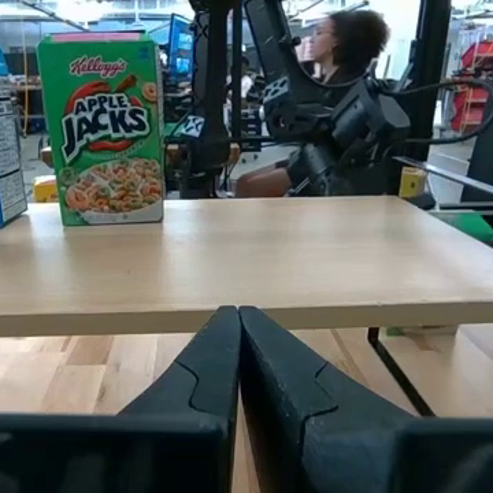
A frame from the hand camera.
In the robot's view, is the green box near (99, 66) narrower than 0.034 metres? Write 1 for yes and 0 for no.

0

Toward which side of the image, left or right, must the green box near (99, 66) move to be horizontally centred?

right

